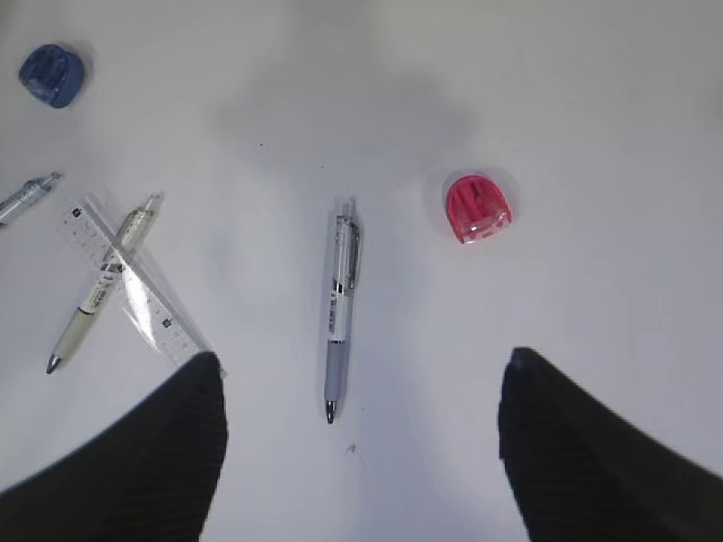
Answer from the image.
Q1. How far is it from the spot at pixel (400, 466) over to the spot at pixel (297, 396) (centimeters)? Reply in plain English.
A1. About 8.3 cm apart.

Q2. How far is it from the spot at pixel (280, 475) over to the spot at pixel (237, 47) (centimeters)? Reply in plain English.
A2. About 30.0 cm apart.

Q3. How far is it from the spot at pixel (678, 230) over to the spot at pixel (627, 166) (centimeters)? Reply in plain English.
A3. About 5.0 cm apart.

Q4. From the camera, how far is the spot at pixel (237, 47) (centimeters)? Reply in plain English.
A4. About 39.2 cm from the camera.

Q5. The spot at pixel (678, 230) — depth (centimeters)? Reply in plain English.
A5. About 34.5 cm.

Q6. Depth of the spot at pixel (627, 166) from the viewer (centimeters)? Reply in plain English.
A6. Close to 35.0 cm.

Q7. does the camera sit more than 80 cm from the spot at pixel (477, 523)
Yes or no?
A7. no

